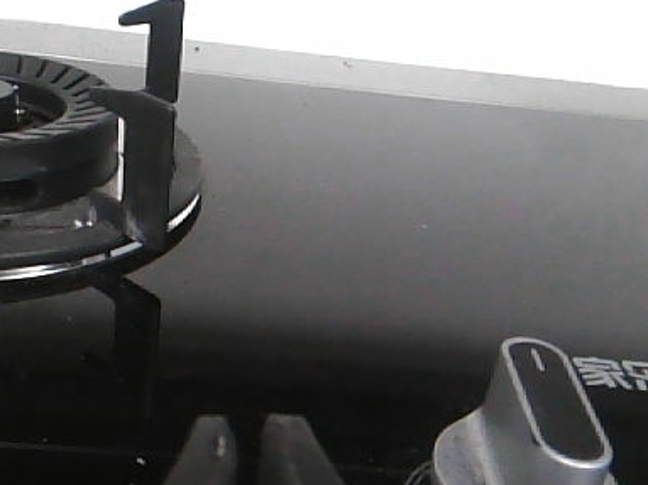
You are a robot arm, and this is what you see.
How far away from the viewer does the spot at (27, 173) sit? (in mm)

279 mm

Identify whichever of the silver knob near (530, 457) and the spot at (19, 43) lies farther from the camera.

The spot at (19, 43)

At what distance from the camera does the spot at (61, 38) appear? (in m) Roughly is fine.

0.52 m

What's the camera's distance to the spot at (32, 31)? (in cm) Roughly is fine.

53 cm

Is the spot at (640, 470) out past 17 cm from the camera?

Yep

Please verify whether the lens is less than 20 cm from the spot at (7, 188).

Nope

